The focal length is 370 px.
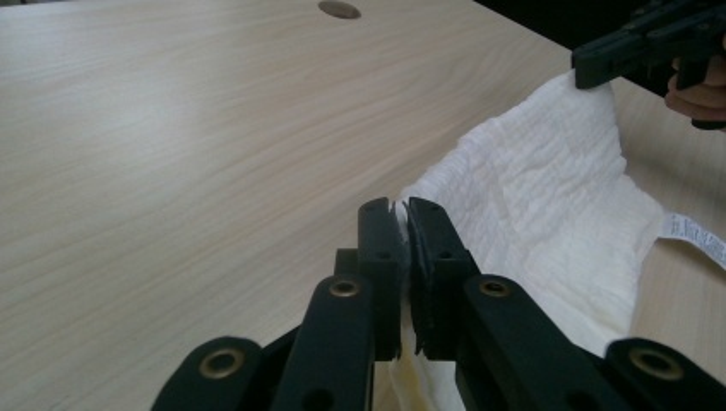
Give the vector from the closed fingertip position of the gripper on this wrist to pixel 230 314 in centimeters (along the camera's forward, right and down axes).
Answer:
(5.1, -6.8, 4.1)

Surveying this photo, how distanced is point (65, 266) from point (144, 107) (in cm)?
12.1

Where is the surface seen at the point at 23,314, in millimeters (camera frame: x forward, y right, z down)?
(146, -134, 43)

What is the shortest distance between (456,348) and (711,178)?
0.412 metres

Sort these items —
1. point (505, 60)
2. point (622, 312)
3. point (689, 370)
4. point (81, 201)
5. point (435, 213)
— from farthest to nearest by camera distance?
point (505, 60) → point (622, 312) → point (81, 201) → point (435, 213) → point (689, 370)

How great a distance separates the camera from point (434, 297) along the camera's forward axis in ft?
0.258

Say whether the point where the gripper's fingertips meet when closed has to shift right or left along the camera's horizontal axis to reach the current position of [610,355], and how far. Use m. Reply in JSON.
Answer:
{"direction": "right", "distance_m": 0.029}

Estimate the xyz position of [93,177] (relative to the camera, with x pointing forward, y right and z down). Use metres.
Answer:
(0.196, -0.143, -0.015)

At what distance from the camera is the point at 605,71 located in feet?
0.807

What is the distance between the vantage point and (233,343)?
2.43 inches

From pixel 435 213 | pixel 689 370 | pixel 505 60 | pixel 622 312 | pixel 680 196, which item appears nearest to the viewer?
pixel 689 370

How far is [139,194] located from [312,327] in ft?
0.571

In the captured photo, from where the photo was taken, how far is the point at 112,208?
186 millimetres

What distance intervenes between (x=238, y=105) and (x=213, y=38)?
9.8 cm

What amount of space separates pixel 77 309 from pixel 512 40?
517mm

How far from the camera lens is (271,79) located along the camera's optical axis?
294mm

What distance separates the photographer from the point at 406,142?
27.8cm

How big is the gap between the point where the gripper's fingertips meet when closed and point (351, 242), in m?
0.095

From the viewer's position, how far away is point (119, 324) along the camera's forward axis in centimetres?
15.1

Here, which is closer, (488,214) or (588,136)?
(488,214)

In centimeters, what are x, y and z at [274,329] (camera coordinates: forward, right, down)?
(16.4, -3.9, 5.5)

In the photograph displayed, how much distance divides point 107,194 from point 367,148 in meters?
0.158

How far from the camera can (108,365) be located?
141 mm

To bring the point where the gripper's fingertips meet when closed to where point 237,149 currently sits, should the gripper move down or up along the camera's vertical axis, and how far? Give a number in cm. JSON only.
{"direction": "up", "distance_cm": 4.3}

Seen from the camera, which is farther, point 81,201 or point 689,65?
point 689,65

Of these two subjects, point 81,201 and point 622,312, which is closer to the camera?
point 81,201

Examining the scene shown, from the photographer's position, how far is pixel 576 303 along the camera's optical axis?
0.674 feet
